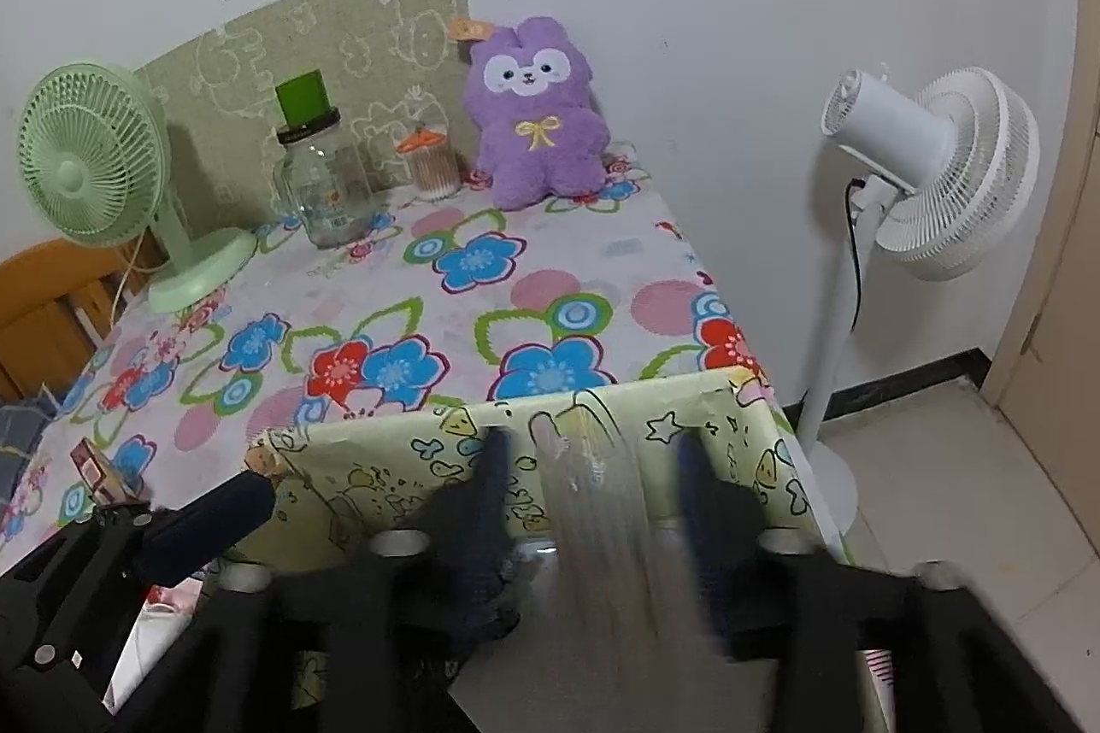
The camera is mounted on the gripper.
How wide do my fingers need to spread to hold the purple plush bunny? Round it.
12 cm
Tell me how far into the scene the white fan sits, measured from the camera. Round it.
49 cm
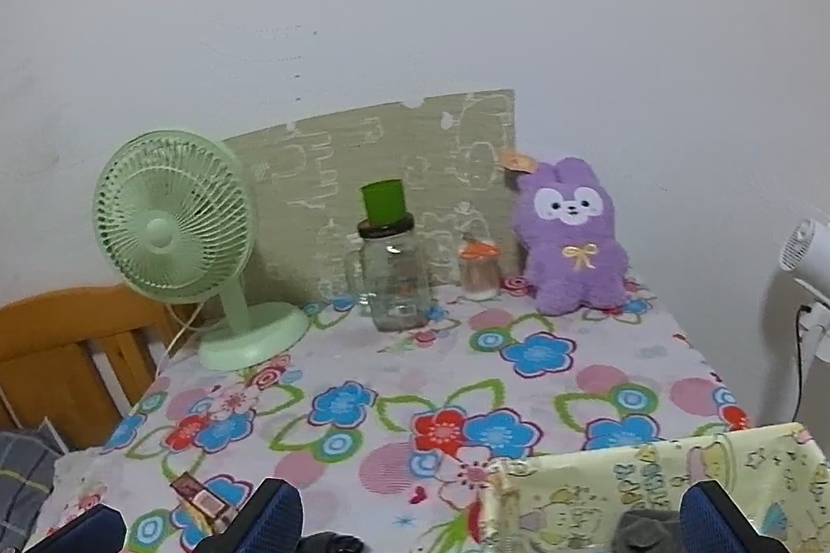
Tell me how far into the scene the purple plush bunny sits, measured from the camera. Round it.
61 cm
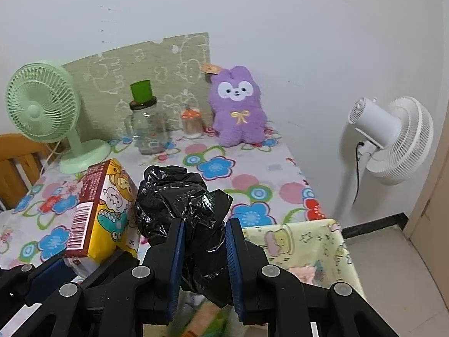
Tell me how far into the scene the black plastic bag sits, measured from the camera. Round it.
13 cm
